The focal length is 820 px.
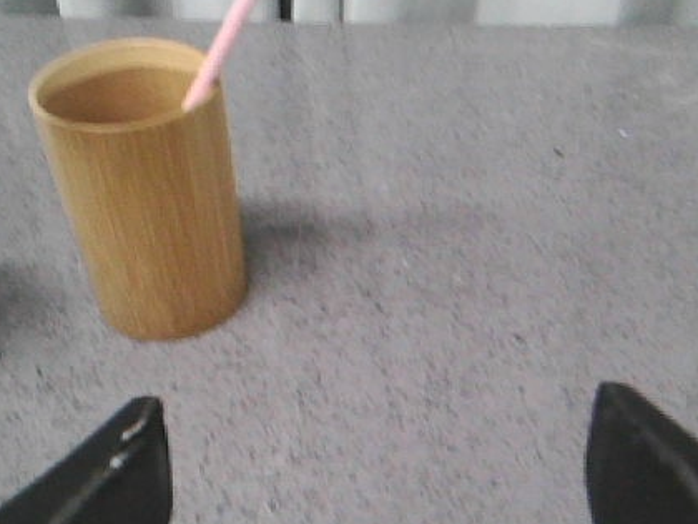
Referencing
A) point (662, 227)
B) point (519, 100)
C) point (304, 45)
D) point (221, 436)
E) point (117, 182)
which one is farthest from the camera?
point (304, 45)

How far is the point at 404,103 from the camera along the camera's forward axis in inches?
23.44

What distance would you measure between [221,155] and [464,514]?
0.192 m

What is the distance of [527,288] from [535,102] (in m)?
0.201

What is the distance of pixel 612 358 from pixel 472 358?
0.070 metres

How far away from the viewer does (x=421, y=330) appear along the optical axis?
0.427 m

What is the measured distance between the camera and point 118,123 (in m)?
0.409

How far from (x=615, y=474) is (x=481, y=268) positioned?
0.363 meters

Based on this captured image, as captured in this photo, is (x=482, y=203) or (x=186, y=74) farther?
(x=482, y=203)

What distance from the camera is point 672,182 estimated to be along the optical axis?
1.706 feet

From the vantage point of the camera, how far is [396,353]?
41.6cm

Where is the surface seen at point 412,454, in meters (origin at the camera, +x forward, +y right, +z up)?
(0.371, 0.029, -0.086)

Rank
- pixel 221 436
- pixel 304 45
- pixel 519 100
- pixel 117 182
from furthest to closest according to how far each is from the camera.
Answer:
1. pixel 304 45
2. pixel 519 100
3. pixel 221 436
4. pixel 117 182

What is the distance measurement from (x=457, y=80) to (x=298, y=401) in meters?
0.324

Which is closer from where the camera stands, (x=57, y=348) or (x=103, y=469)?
(x=103, y=469)

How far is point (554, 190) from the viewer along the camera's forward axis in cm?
51.6

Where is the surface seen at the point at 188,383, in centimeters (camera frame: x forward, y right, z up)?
(40.3, -7.8, -5.9)

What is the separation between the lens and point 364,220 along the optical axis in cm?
49.6

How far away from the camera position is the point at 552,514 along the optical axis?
1.140ft

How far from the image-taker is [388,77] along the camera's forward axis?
624mm

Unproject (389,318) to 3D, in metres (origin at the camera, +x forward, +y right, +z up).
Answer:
(0.434, 0.022, -0.030)

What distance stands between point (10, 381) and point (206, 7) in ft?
1.348

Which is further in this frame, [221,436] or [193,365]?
[193,365]
